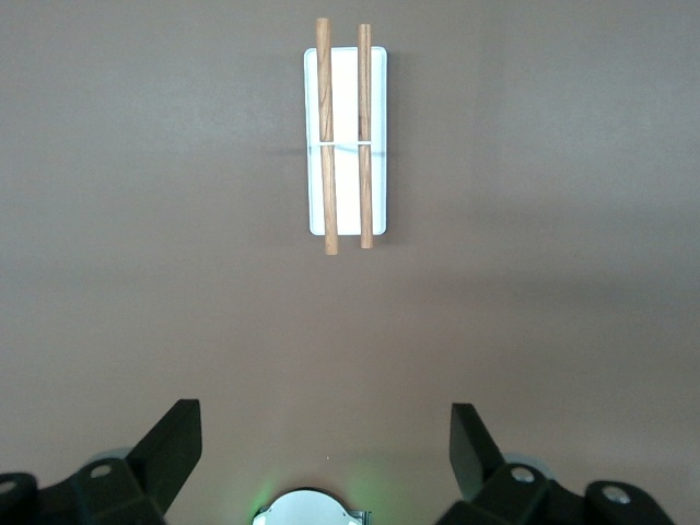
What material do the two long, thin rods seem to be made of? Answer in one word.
Wood
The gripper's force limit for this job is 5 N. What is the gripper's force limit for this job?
5 N
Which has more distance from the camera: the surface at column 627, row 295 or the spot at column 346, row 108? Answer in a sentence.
The surface at column 627, row 295 is farther.
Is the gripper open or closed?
It is open.
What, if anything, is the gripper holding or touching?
The gripper does not appear to be holding anything.
